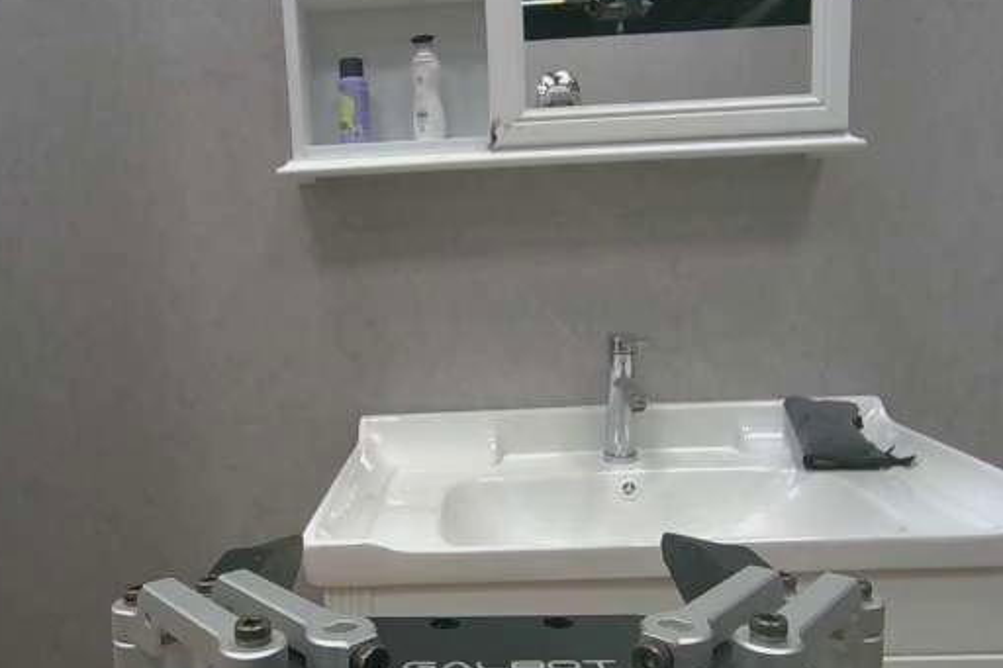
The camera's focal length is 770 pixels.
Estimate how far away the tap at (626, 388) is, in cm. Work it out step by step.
Actual size ≈ 19.3 cm
Edges: (622, 464), (630, 335)
Size in the image = √((630 - 622)² + (464 - 335)²) = 129 px
Distance = focal length × actual size / size in the image = 770 × 19.3 / 129 = 115.2 cm
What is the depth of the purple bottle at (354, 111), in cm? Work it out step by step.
Actual size ≈ 12.0 cm
Edges: (354, 57), (354, 142)
Size in the image = 142 - 57 = 85 px
Distance = focal length × actual size / size in the image = 770 × 12.0 / 85 = 108.7 cm
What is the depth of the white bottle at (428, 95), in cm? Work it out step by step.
Actual size ≈ 14.3 cm
Edges: (427, 35), (430, 139)
Size in the image = √((430 - 427)² + (139 - 35)²) = 104 px
Distance = focal length × actual size / size in the image = 770 × 14.3 / 104 = 105.9 cm
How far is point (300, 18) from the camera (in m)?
1.072
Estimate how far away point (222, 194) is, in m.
1.177
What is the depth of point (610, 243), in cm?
116.1
